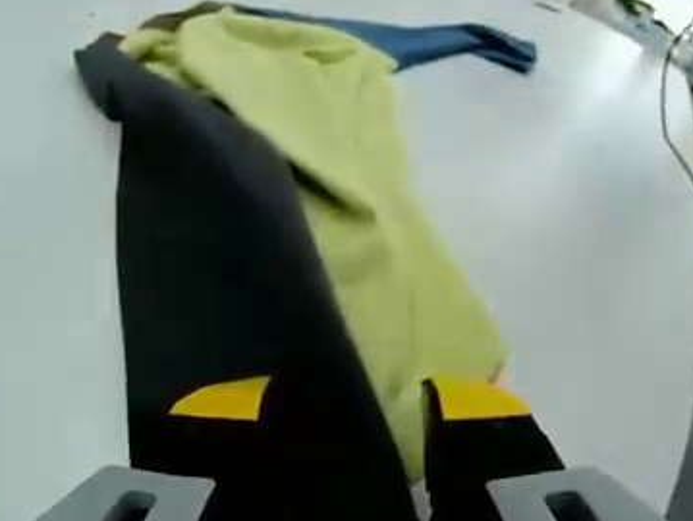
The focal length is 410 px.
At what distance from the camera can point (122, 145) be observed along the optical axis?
0.608 feet

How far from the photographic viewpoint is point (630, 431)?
0.14 meters

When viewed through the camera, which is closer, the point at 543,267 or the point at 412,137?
the point at 543,267

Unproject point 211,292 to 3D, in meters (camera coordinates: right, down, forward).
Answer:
(-0.046, 0.012, 0.137)

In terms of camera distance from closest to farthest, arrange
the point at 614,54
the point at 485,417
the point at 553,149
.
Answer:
the point at 485,417
the point at 553,149
the point at 614,54

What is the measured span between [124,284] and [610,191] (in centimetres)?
32.3

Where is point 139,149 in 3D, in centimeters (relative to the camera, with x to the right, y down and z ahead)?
(-10.2, -5.1, 17.8)

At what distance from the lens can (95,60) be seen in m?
0.22

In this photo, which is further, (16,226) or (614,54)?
(614,54)

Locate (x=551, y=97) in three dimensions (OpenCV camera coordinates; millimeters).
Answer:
(223, -170, 379)

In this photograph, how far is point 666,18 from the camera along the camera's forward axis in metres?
3.17

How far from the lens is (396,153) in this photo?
0.23 meters

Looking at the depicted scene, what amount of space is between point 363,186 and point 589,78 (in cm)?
53.8

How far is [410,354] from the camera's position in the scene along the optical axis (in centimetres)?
13.6

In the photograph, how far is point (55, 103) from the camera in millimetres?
208

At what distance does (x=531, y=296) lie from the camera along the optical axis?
18.3 cm

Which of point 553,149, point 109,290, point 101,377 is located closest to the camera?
point 101,377

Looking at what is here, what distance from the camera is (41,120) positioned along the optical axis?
194 mm

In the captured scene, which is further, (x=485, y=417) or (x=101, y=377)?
(x=101, y=377)

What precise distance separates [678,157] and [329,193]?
1.571 ft

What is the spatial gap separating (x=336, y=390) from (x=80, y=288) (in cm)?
10.6

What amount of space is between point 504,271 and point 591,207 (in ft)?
0.38

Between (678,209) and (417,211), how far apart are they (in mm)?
279
